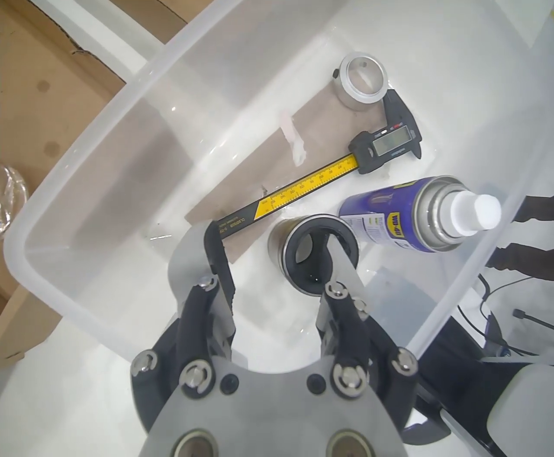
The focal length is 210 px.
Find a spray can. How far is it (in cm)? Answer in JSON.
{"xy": [427, 214], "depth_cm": 10.6}
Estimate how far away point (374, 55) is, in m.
0.198
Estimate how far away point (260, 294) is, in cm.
19.4
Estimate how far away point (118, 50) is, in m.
0.166
